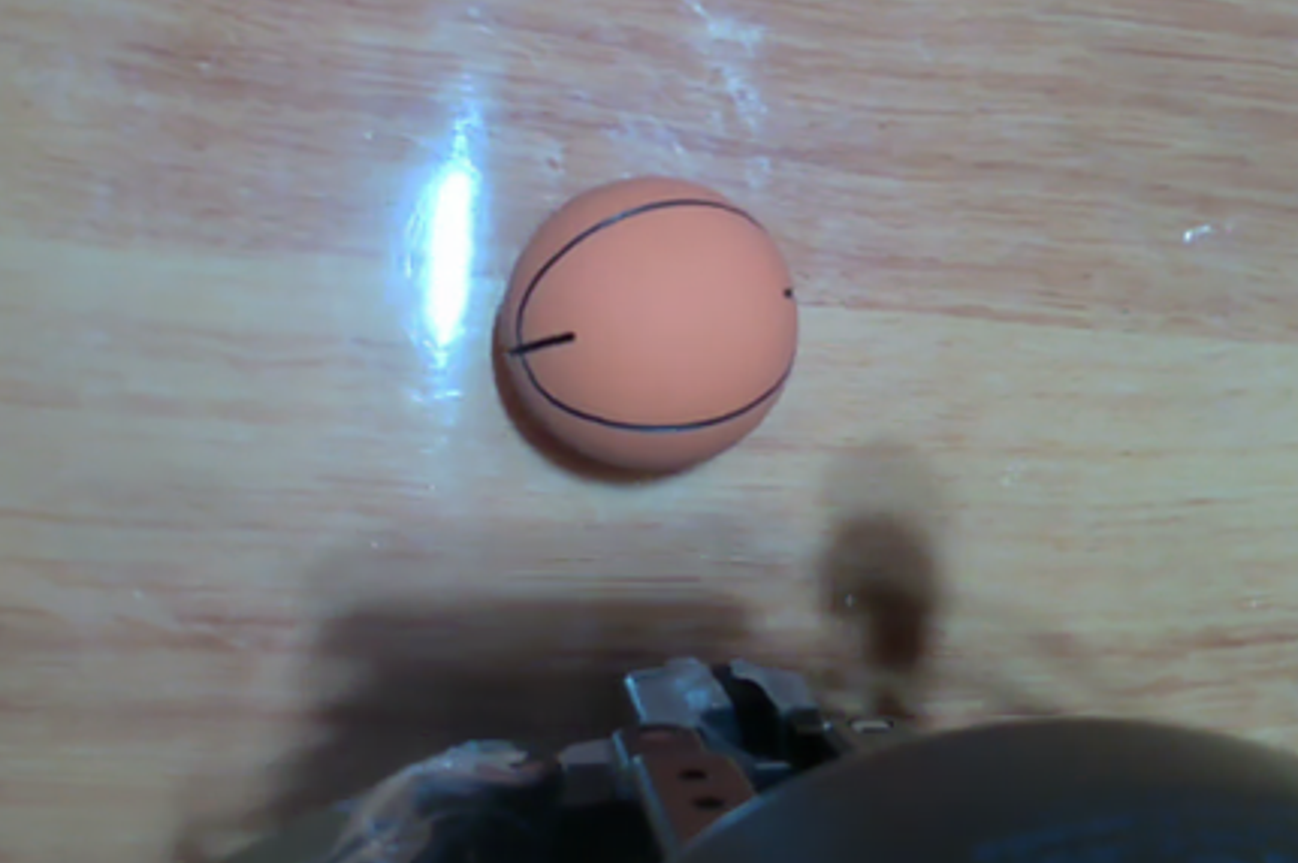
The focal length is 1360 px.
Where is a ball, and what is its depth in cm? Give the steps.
Pixel: (644, 339)
Endpoints: (529, 243), (772, 406)
Span in the image = sqrt((772 - 529)^2 + (406 - 243)^2) = 293 px
Physical span ≈ 5.7 cm
Depth = focal length * physical span / span in the image = 1360 * 5.7 / 293 = 26.5 cm
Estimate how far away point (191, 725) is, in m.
0.306
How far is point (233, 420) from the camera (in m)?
0.307
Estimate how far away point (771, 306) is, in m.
0.263
